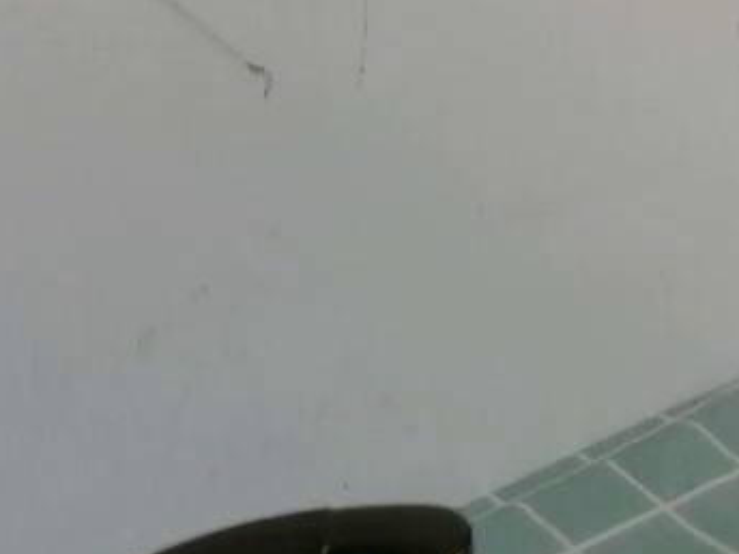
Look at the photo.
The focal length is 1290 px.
[INFO] the spot at pixel (432, 372) behind the spot at pixel (209, 310) (depth): 71 millimeters
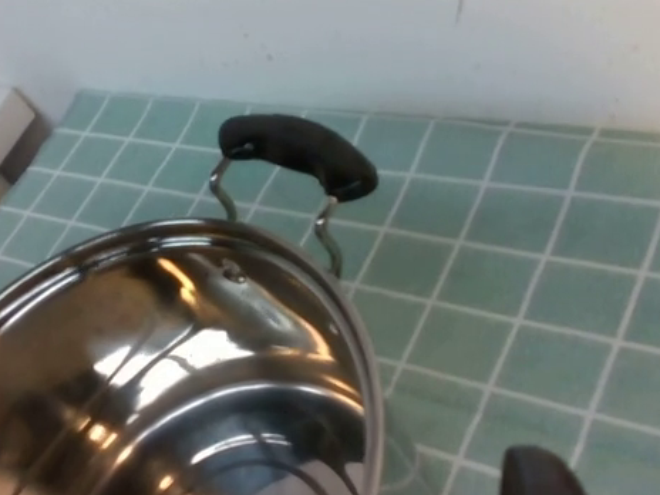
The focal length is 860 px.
[INFO] the spot at pixel (508, 124) behind the spot at pixel (134, 339) (depth): 98 millimeters
